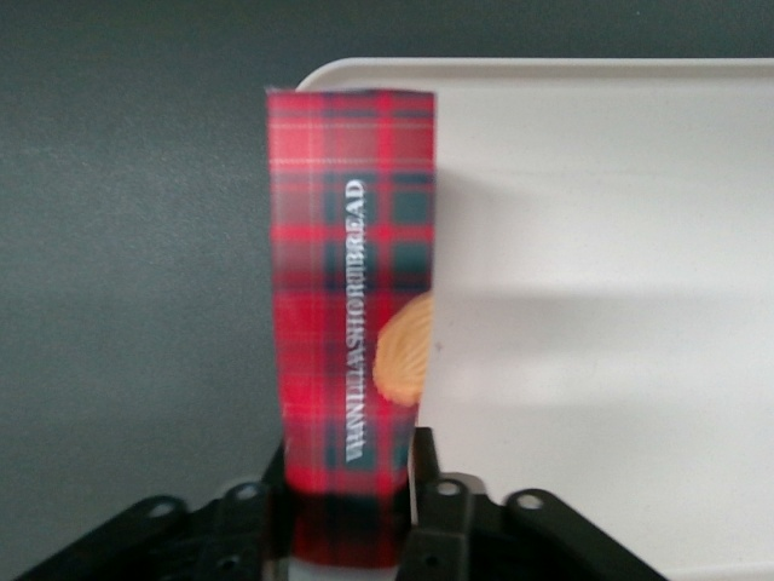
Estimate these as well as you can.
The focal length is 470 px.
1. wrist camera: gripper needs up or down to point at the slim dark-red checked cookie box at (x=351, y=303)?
Up
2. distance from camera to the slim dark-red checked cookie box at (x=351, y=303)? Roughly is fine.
4 in
